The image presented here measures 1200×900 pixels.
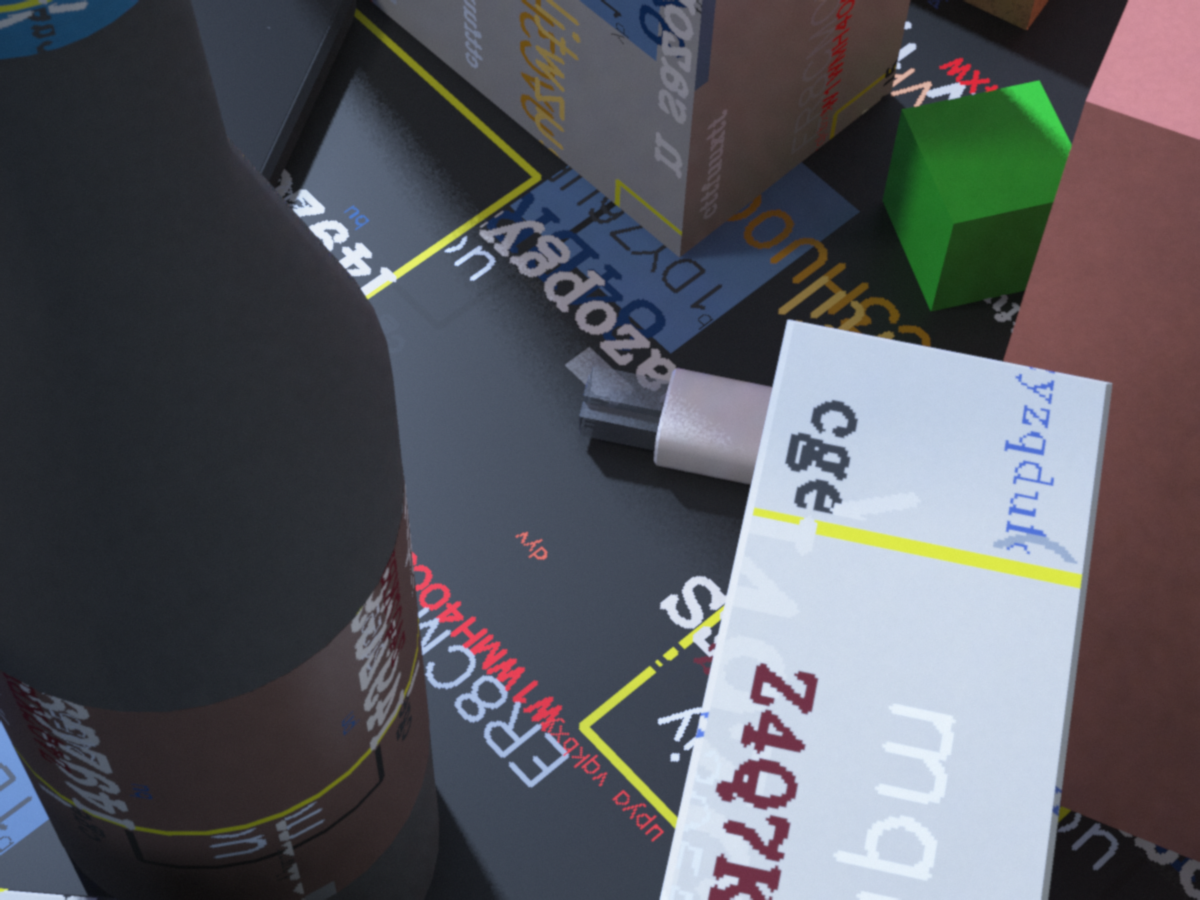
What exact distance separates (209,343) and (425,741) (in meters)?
0.123

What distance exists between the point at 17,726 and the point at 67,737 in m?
0.013

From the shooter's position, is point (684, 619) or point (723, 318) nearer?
point (684, 619)

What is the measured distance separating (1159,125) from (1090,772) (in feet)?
0.511

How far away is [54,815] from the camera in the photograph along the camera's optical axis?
1.038 ft

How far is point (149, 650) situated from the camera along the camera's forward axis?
253 millimetres

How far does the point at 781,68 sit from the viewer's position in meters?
0.422

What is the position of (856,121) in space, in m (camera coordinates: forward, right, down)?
(0.465, 0.053, -0.068)

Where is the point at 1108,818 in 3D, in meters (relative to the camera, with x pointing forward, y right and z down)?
(0.383, 0.087, 0.063)

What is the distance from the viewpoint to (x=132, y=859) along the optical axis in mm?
311

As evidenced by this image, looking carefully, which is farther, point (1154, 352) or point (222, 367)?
point (1154, 352)

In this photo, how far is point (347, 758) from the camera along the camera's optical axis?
300 mm

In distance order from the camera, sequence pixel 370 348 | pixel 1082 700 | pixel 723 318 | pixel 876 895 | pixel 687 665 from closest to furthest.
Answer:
pixel 876 895 < pixel 370 348 < pixel 1082 700 < pixel 687 665 < pixel 723 318

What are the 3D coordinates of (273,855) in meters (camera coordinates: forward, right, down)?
(0.311, -0.045, 0.056)

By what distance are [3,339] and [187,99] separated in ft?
0.109

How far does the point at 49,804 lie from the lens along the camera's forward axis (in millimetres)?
312

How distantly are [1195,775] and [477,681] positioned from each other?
0.124 m

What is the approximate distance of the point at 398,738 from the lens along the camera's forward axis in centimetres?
31.5

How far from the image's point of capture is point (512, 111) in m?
0.460

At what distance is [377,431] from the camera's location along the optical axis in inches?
10.16

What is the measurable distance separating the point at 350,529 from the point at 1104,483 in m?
0.108

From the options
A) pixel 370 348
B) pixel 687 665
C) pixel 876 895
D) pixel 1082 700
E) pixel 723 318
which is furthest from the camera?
pixel 723 318
